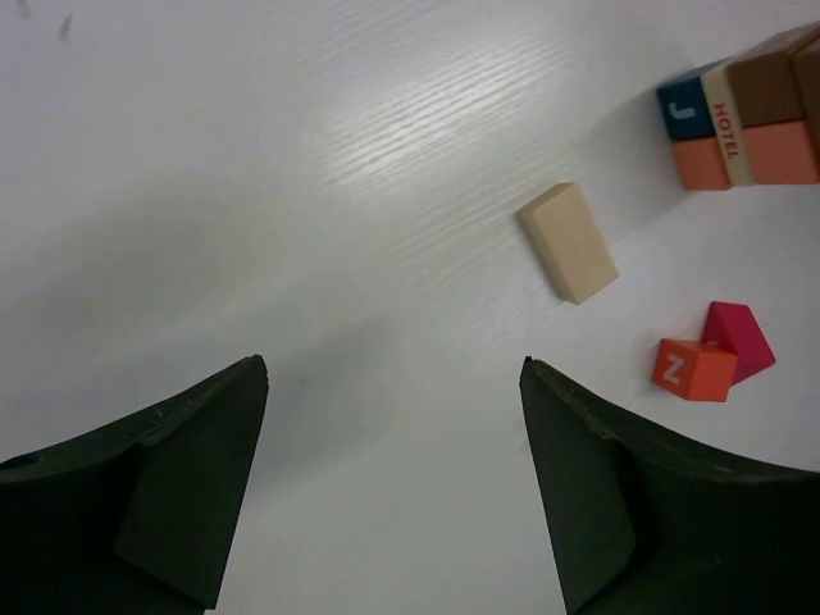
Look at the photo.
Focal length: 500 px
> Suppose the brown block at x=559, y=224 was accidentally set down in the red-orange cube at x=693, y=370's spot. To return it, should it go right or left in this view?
left
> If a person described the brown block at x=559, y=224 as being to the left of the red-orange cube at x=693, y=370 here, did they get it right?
yes
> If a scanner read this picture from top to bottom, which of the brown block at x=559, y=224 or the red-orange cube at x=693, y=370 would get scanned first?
the brown block
